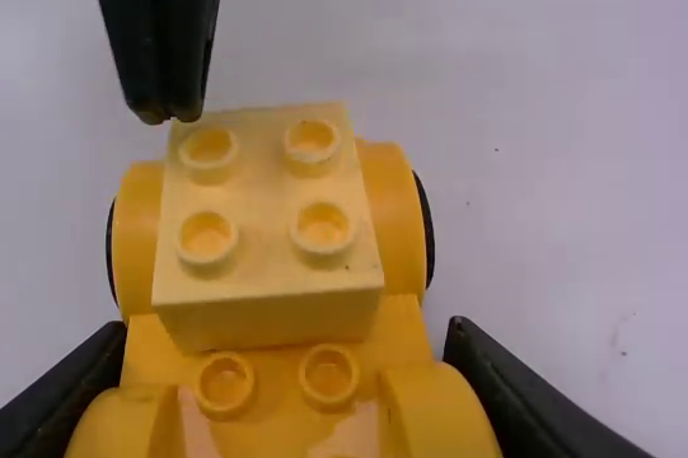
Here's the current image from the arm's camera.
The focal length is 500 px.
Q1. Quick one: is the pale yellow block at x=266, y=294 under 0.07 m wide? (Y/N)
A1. Y.

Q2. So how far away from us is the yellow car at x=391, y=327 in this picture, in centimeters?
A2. Roughly 8.6 cm.

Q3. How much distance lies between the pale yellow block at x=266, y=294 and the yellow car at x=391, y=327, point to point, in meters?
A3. Roughly 0.027 m.

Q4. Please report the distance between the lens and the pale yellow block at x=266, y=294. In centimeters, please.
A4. Roughly 7.1 cm.

